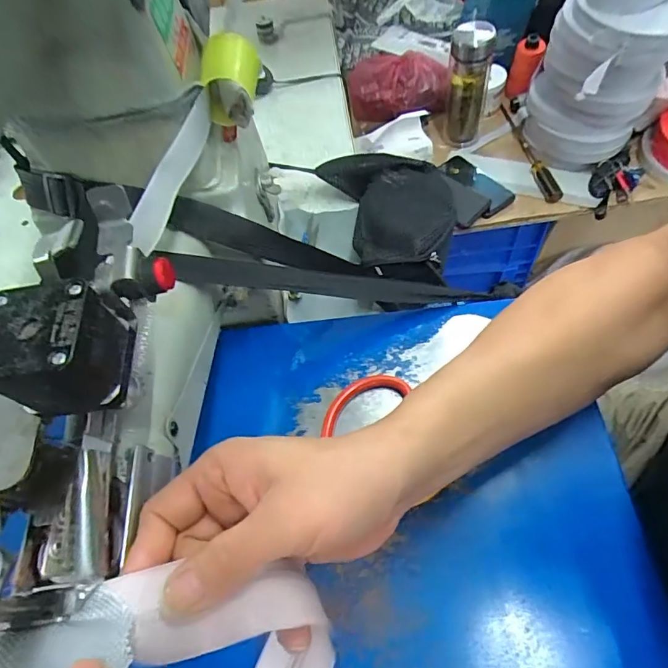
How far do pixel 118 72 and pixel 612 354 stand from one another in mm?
343

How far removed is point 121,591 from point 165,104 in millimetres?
277

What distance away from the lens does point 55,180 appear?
321 mm

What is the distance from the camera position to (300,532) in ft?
0.660

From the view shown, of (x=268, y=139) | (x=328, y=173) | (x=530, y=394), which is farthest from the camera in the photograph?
(x=268, y=139)

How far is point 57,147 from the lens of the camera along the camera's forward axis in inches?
11.97

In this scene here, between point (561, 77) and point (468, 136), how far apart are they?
0.222 m

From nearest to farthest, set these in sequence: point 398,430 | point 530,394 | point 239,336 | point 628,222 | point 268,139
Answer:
1. point 398,430
2. point 530,394
3. point 239,336
4. point 268,139
5. point 628,222

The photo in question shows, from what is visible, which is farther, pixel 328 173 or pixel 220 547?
pixel 328 173

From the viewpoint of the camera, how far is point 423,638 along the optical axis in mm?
302

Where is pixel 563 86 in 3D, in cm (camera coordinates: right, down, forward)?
(40.3, -43.3, 79.1)

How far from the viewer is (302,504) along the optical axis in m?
0.206

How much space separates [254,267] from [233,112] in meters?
0.112

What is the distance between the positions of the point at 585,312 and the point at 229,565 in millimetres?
242

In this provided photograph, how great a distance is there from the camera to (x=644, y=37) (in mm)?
678

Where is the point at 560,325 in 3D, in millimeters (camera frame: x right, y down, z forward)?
(137, -5, 273)

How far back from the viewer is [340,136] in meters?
0.618

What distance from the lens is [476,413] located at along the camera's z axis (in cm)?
25.1

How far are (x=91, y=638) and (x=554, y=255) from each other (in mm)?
1065

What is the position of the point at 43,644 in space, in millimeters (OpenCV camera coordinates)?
(-120, 128, 186)

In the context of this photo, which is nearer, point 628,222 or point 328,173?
point 328,173

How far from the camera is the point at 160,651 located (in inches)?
7.91
